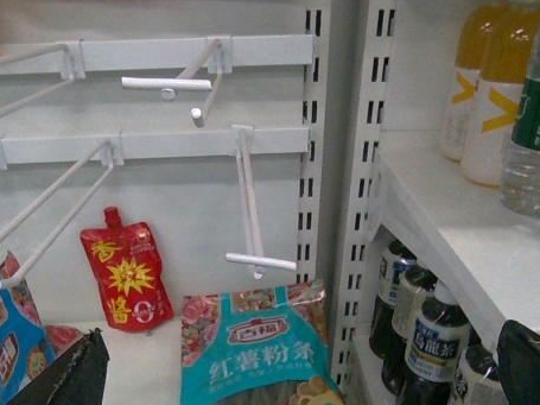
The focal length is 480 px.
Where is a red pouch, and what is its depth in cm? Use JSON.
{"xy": [122, 252], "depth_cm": 61.5}
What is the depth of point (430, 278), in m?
0.537
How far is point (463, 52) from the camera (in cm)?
48.9
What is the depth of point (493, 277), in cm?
34.3
